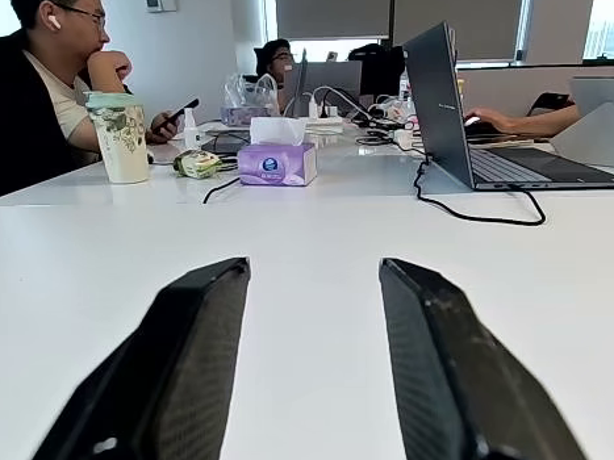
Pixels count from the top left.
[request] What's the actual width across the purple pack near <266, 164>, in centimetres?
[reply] 6.5 centimetres
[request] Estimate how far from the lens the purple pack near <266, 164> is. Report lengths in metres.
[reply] 0.670 metres
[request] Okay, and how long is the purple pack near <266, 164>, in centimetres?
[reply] 13.4 centimetres
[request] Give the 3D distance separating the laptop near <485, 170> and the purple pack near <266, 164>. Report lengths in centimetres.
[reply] 38.6 centimetres
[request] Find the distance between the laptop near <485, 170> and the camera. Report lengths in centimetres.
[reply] 70.7 centimetres
